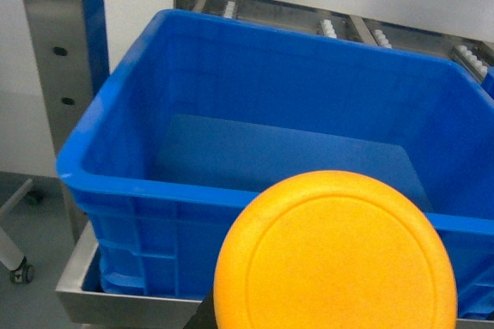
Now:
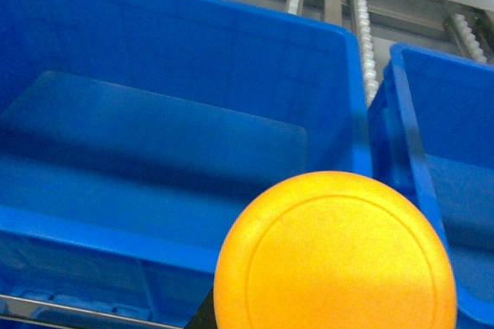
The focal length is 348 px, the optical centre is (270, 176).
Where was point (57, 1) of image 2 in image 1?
[207, 52]
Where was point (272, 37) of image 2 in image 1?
[391, 71]
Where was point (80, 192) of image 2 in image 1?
hidden
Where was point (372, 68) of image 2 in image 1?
hidden
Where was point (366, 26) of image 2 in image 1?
hidden
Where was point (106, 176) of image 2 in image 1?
hidden
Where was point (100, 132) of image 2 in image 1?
[242, 163]
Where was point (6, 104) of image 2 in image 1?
[156, 145]
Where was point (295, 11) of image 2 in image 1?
hidden
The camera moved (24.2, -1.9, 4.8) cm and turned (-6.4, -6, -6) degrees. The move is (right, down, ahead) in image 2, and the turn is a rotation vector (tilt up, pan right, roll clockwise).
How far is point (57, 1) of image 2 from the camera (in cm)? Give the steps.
Match in image 1: (207, 52)
Lens distortion: small
With the camera's turn undone = (207, 52) rotated by (6.4, 6, 6) degrees = (258, 4)
Shift in x = 258 − 57 = 201 px
Pixels from centre = 258 − 270 = -12 px
Depth = (focal length × move right − pixels from centre × move ahead) ÷ shift = (348 × 24.2 − (-12) × 4.8) ÷ 201 = (8421.6 − (-57.6)) ÷ 201 = 8479.2 ÷ 201 = 42.2 cm
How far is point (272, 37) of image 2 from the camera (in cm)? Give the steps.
Match in image 1: (391, 71)
Lens distortion: small
With the camera's turn undone = (391, 71) rotated by (6.4, 6, 6) degrees = (453, 38)
Shift in x = 453 − 272 = 181 px
Pixels from centre = 453 − 270 = 183 px
Depth = (focal length × move right − pixels from centre × move ahead) ÷ shift = (348 × 24.2 − 183 × 4.8) ÷ 181 = (8421.6 − 878.4) ÷ 181 = 7543.2 ÷ 181 = 41.7 cm
